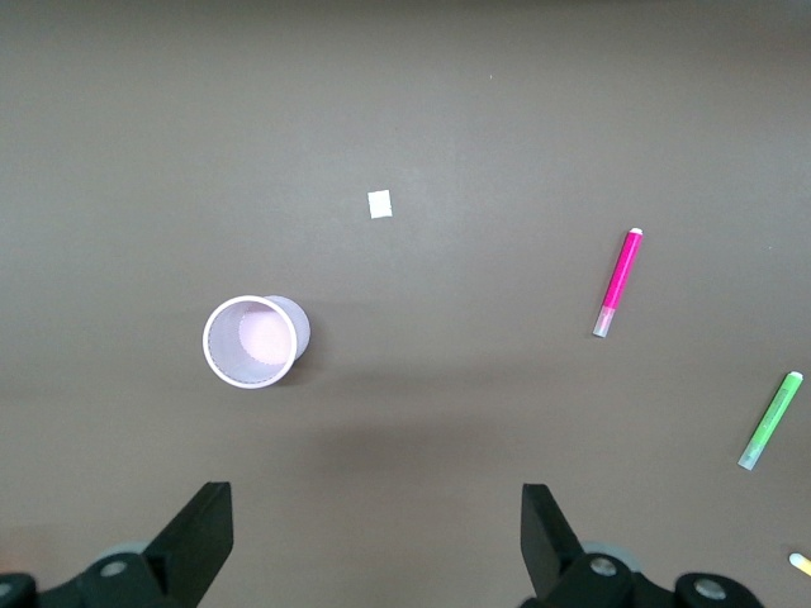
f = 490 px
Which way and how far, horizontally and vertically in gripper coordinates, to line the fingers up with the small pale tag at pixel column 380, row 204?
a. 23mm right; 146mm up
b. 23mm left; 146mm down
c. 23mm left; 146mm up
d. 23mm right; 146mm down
c. 23mm left; 146mm up
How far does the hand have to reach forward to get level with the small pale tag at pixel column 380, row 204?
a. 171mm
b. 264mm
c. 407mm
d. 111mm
c. 407mm
